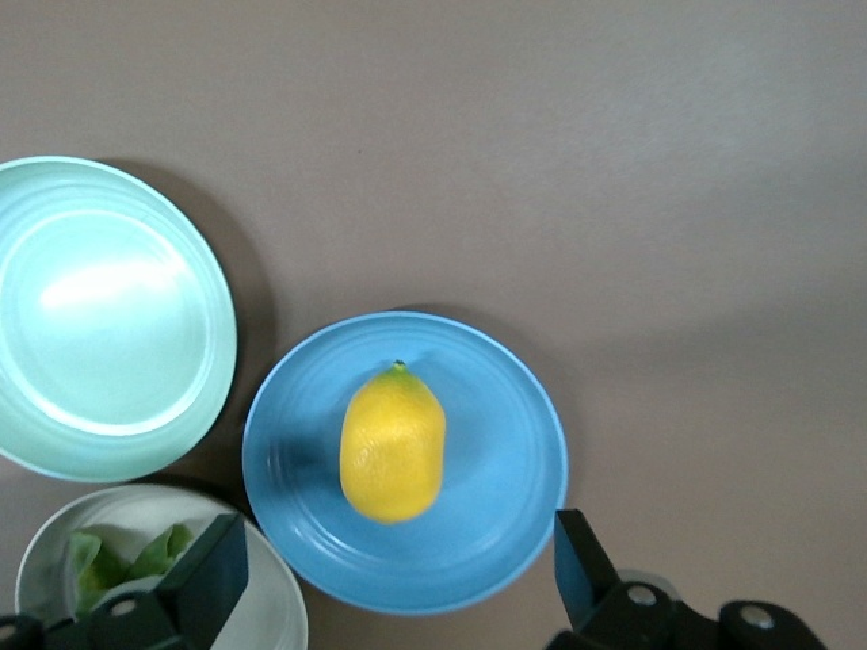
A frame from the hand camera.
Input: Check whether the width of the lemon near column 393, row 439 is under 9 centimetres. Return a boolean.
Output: True
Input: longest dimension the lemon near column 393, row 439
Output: About 9.1 centimetres.
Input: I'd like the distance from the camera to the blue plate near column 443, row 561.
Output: About 34.3 centimetres.
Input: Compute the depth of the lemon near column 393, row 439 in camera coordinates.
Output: About 27.7 centimetres.
